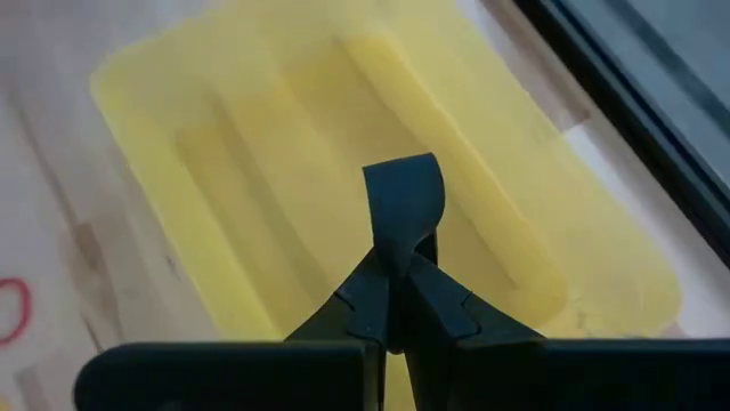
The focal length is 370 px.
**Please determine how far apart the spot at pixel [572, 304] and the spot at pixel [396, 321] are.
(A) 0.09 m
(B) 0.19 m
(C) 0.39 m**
(B) 0.19 m

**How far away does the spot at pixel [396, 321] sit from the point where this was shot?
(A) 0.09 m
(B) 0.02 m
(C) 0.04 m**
(A) 0.09 m

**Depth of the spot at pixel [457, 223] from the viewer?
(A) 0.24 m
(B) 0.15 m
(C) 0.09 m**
(A) 0.24 m

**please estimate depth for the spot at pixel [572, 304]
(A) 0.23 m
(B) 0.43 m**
(A) 0.23 m

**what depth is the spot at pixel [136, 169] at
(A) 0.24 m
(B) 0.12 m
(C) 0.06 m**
(A) 0.24 m

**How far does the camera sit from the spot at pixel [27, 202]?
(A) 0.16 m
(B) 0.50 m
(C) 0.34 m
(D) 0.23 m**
(D) 0.23 m

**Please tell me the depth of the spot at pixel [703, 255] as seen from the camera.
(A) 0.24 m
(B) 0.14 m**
(A) 0.24 m

